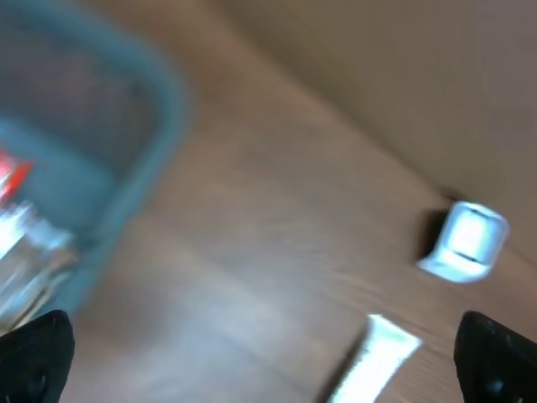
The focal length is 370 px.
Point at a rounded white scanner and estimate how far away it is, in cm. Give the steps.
Location: (460, 261)
Endpoints: (446, 279), (488, 210)
Size in pixels = √((488 − 446)² + (279 − 210)²) = 81 px
Real size ≈ 13.9 cm
Distance from the camera = focal length × real size / size in pixels = 370 × 13.9 / 81 = 63.5 cm
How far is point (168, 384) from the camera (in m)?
0.480
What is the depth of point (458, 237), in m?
0.608
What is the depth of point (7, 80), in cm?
40.2
